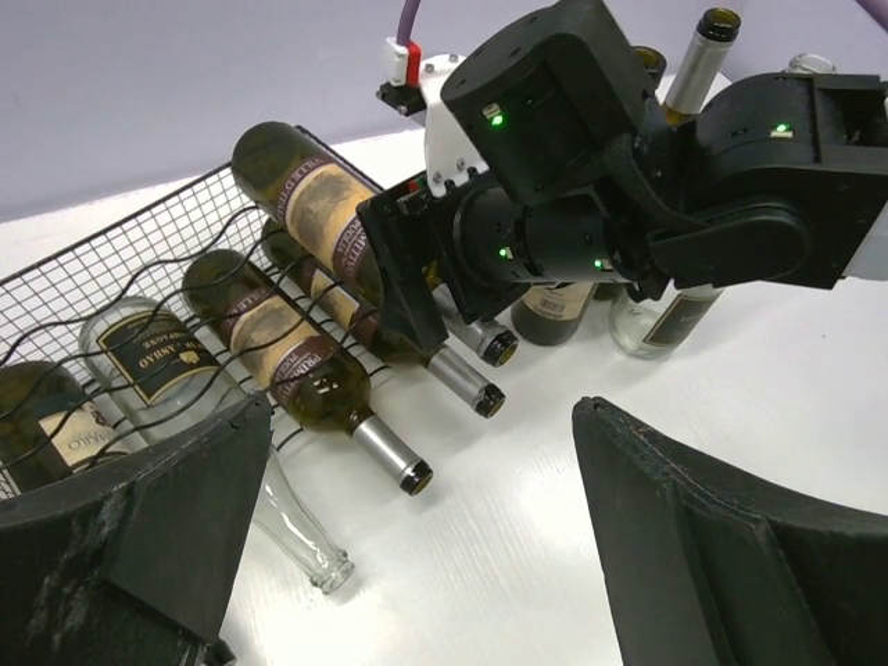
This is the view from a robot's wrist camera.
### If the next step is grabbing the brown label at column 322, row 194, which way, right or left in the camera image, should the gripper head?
left

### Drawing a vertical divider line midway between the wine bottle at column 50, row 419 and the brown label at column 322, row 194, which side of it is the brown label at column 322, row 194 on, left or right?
right

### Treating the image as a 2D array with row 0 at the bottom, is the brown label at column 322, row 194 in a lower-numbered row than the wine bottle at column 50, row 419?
no

